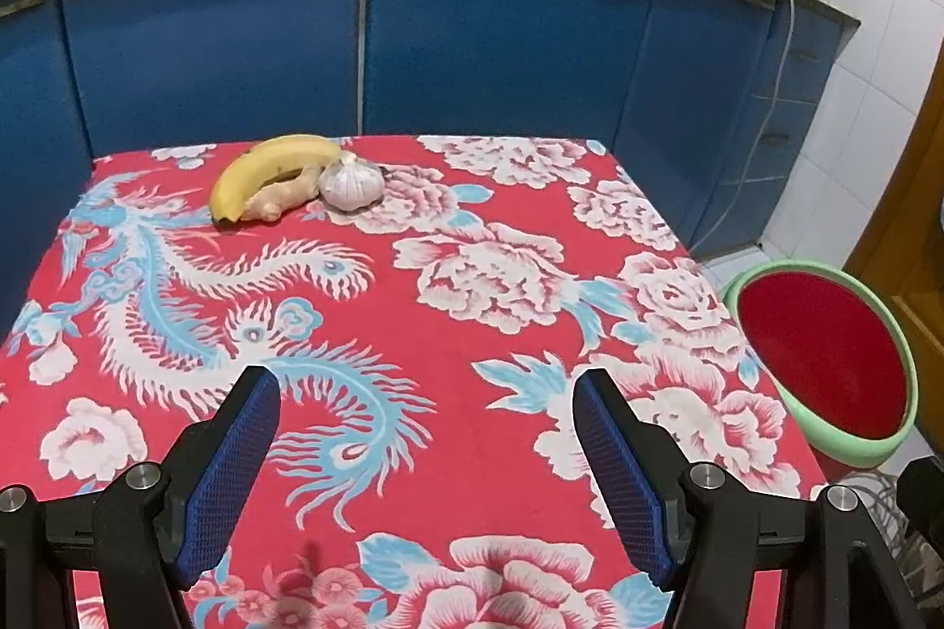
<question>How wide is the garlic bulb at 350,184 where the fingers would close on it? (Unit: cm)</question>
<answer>4.9 centimeters.</answer>
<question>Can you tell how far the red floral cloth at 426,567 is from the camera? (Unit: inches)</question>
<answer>7.9 inches.</answer>
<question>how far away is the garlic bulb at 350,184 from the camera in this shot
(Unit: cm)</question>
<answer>40.2 centimeters.</answer>
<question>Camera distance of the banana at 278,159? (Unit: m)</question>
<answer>0.433 meters.</answer>
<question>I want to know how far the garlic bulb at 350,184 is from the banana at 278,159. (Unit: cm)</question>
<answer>8.4 centimeters.</answer>
